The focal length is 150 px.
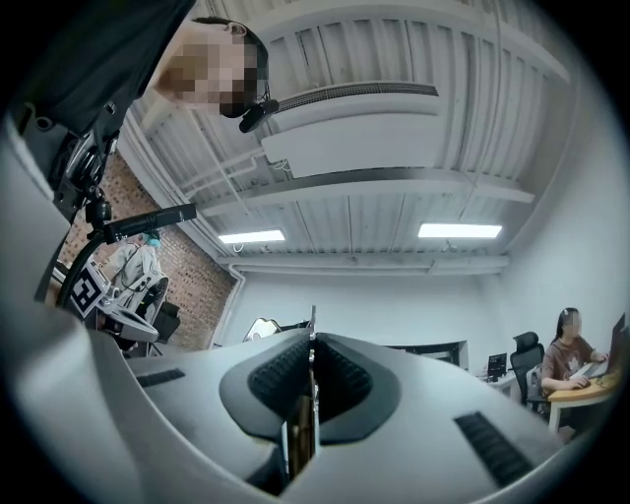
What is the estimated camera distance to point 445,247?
2.128m

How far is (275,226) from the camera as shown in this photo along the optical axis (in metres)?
2.437

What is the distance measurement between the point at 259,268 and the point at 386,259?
2205 mm

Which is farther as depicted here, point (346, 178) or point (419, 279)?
point (419, 279)

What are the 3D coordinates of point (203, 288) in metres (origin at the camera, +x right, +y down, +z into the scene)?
(-2.114, 0.758, 2.361)

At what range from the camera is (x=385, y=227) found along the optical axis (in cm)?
207.8

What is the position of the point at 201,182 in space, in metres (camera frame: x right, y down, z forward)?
(-1.594, -0.926, 1.672)

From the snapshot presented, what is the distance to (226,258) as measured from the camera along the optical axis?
2.680 m

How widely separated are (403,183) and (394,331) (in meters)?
2.062

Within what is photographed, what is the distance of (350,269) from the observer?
7.414 ft

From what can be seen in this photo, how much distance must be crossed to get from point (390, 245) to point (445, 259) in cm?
89.3

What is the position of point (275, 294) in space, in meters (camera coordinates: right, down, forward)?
(-0.786, 0.900, 2.772)

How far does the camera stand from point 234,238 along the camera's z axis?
193.9 centimetres

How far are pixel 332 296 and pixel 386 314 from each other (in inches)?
37.66

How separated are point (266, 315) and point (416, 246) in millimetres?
2955

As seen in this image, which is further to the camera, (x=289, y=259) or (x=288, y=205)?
(x=289, y=259)

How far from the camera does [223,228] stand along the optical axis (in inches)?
105.66

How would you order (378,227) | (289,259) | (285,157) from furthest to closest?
(289,259), (378,227), (285,157)

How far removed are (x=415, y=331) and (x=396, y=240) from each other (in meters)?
1.471

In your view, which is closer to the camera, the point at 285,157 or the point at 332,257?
the point at 285,157

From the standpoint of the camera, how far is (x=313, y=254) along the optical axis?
266.9 cm

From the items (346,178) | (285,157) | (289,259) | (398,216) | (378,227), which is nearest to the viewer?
(285,157)

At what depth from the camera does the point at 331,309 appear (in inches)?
95.13
